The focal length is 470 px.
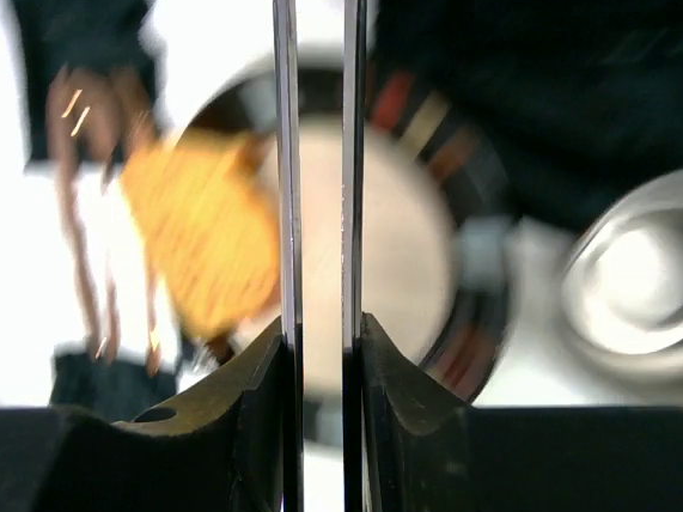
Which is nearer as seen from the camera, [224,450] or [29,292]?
[224,450]

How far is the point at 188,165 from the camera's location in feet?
0.859

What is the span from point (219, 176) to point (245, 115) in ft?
0.124

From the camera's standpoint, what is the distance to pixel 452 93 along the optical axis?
21.2 cm

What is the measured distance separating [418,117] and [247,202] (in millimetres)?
101

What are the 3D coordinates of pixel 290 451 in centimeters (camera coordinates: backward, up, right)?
(-11.7, -4.9, -1.3)

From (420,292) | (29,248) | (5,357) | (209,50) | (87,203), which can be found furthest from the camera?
(5,357)

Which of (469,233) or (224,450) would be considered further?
(469,233)

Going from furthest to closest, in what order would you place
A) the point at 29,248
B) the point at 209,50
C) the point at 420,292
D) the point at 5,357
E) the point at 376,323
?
1. the point at 5,357
2. the point at 29,248
3. the point at 209,50
4. the point at 420,292
5. the point at 376,323

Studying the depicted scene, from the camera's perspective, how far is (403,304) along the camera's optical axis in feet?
0.835

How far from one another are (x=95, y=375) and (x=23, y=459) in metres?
0.418

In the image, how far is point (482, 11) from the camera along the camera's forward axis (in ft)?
0.673

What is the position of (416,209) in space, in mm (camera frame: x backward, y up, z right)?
(-240, 23, 38)

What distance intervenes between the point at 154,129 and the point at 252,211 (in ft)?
0.365

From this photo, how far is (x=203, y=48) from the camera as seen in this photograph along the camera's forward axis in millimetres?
282

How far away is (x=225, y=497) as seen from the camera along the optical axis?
65 millimetres

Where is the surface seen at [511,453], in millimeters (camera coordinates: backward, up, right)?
(-31, -13, 11)

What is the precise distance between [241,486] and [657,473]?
0.061 metres

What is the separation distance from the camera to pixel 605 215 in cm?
20.4

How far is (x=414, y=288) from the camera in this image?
24.9cm

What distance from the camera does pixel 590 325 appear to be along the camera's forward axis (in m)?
0.215

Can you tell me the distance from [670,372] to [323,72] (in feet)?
0.696

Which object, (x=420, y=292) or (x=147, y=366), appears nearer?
(x=420, y=292)
